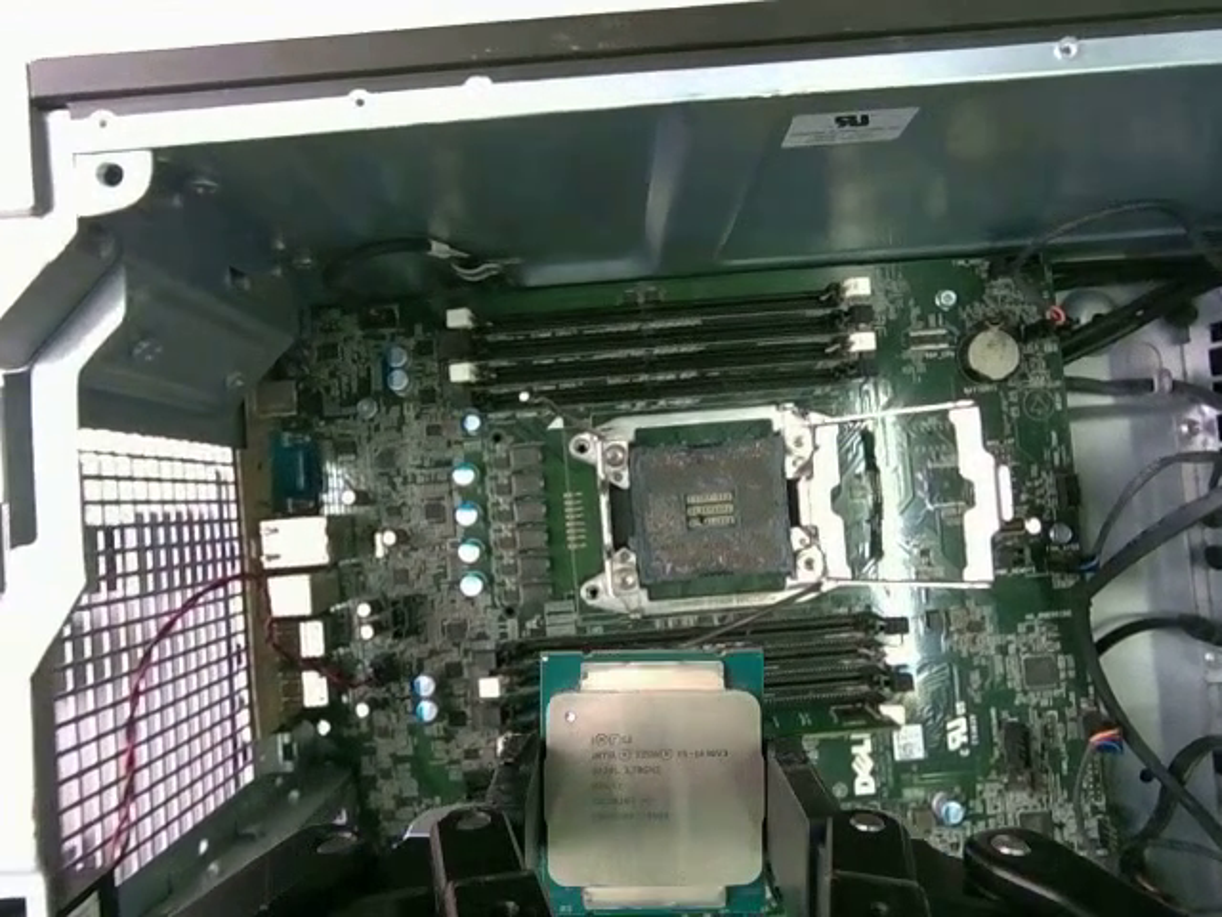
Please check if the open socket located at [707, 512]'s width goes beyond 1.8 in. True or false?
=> True
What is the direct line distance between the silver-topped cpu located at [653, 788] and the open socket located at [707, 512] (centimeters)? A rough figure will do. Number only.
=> 15
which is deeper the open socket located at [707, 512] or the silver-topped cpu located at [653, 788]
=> open socket
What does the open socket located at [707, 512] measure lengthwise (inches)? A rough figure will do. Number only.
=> 5
